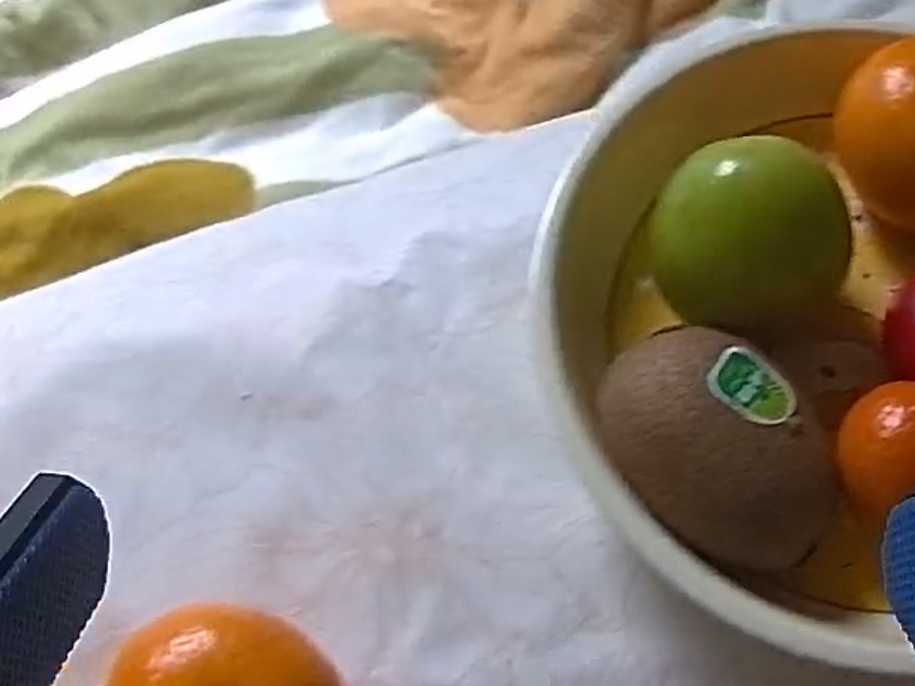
> If the camera pans right, does the kiwi at 707,432 leave the frame earlier or later than whatever is at the centre right now?
Later.
> If this photo were cropped to just its right half, would most of the kiwi at 707,432 survive the crop?
Yes.
